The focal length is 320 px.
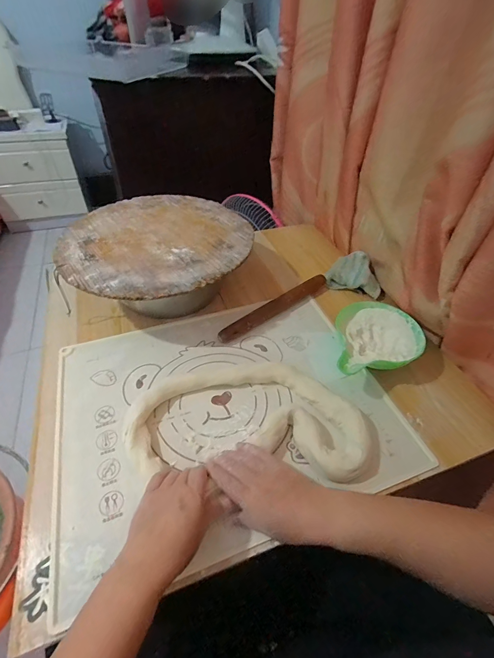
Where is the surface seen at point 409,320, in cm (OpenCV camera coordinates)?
(29.3, -1.5, 57.7)

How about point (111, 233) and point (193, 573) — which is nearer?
point (193, 573)

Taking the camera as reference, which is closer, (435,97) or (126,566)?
(126,566)

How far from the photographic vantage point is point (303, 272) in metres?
0.774

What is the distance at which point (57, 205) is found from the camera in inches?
70.88

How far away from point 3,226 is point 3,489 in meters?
1.737

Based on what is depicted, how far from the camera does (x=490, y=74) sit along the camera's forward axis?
386mm

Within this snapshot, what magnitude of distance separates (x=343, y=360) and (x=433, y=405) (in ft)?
0.556

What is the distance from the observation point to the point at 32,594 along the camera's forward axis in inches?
13.62

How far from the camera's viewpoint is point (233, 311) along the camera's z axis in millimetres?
670

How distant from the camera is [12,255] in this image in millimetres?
1644

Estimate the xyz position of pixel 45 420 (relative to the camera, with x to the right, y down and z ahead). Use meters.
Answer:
(-0.302, 0.137, 0.481)

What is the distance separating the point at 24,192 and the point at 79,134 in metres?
0.488

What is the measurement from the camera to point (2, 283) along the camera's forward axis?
4.826 feet

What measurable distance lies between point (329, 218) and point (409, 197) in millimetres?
293

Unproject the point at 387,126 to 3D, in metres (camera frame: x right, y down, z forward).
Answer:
(0.254, -0.366, 0.578)

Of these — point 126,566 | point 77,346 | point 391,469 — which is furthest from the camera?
point 77,346

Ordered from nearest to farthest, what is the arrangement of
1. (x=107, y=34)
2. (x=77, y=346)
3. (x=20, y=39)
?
(x=77, y=346)
(x=107, y=34)
(x=20, y=39)

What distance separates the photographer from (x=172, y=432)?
0.473 meters

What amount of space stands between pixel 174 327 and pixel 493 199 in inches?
21.37

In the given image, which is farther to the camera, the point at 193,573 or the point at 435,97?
the point at 435,97

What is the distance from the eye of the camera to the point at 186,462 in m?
0.443

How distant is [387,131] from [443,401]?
0.486m
